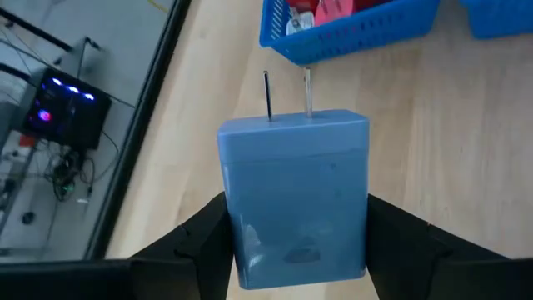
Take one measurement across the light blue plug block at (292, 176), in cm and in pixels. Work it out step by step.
Real size: about 4.2 cm
Edges: (223, 184), (368, 169)
Apparent size = sqrt((368 - 223)^2 + (184 - 169)^2) = 146 px
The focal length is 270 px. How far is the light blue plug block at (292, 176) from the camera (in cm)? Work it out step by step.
Depth = focal length * real size / apparent size = 270 * 4.2 / 146 = 7.8 cm
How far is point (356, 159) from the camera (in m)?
0.076
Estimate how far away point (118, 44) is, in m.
2.457
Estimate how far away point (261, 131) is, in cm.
7.4
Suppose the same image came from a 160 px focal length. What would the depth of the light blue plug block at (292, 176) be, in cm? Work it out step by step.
Depth = focal length * real size / apparent size = 160 * 4.2 / 146 = 4.6 cm
